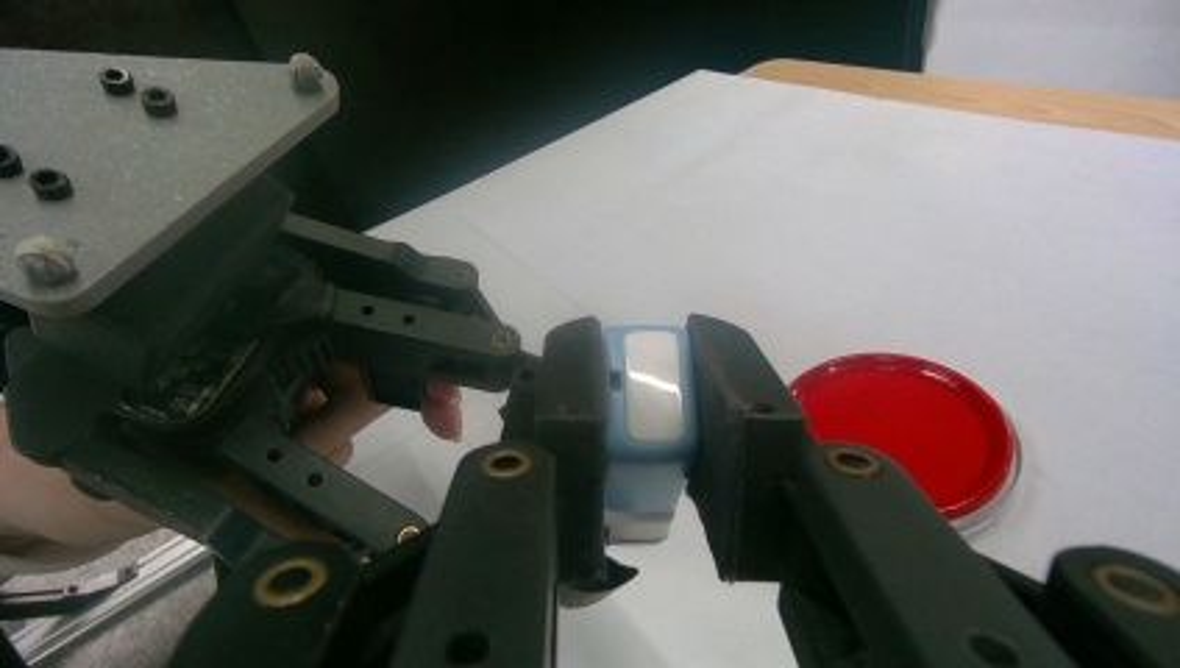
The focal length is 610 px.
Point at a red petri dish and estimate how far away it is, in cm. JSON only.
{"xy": [891, 402], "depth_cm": 22.0}
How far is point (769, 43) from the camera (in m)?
1.10
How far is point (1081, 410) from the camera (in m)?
0.21
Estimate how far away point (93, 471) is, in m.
0.12
